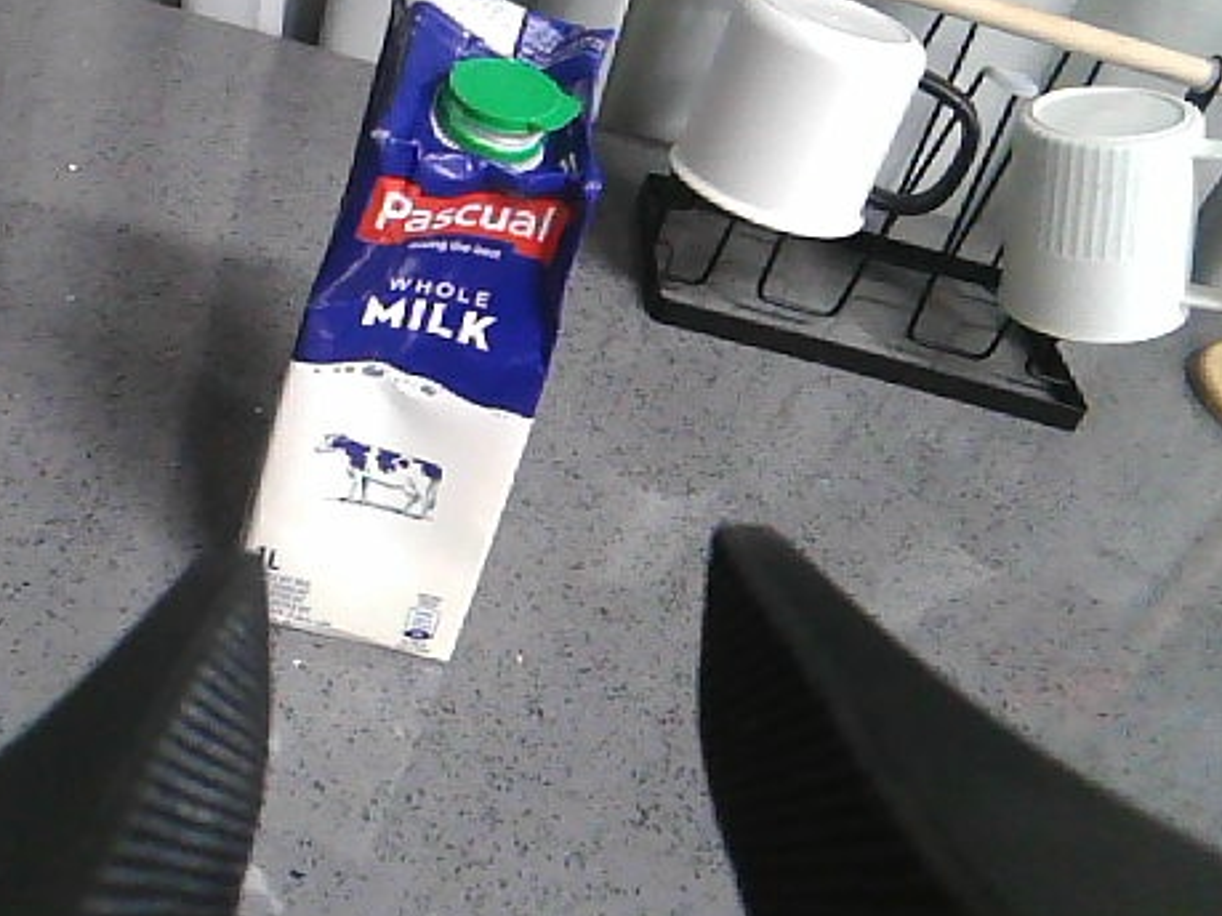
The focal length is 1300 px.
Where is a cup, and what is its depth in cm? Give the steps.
Location: (1103, 153)
Edges: (1129, 341), (1142, 89)
Apparent size = √((1142 - 1129)² + (341 - 89)²) = 252 px
Real size ≈ 11.4 cm
Depth = focal length · real size / apparent size = 1300 · 11.4 / 252 = 58.8 cm
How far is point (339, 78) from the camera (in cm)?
74.8
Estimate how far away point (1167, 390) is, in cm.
72.0
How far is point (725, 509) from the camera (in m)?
0.534
